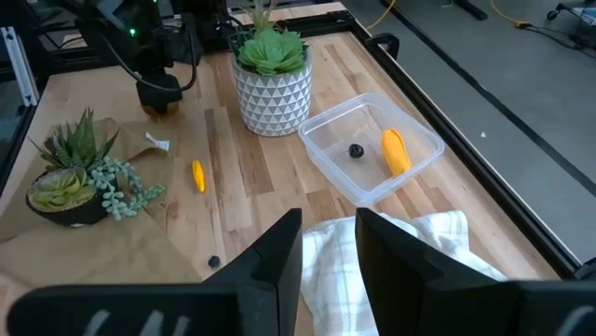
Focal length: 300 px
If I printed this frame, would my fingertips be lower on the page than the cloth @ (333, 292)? no
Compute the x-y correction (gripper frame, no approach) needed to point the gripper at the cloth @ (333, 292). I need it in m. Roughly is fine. right 0.02m, then down 0.19m
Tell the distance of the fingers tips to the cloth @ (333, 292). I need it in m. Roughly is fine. ~0.25m
